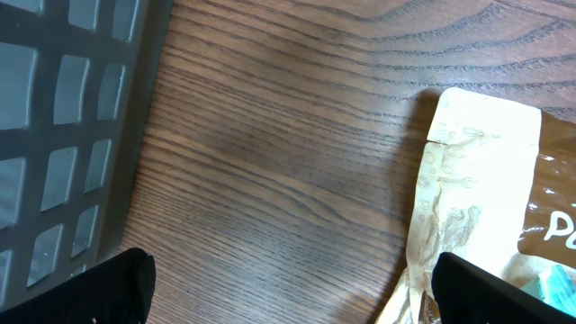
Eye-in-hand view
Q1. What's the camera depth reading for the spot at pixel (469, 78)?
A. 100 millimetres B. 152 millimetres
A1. B. 152 millimetres

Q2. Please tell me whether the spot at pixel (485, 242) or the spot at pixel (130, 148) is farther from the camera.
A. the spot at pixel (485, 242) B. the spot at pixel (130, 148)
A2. B. the spot at pixel (130, 148)

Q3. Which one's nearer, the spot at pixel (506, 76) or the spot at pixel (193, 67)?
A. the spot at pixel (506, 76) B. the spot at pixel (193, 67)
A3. A. the spot at pixel (506, 76)

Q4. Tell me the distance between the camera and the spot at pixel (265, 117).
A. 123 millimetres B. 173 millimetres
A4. B. 173 millimetres

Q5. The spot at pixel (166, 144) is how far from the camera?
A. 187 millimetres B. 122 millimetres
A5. A. 187 millimetres

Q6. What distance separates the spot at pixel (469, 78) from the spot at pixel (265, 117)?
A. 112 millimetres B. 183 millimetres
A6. A. 112 millimetres

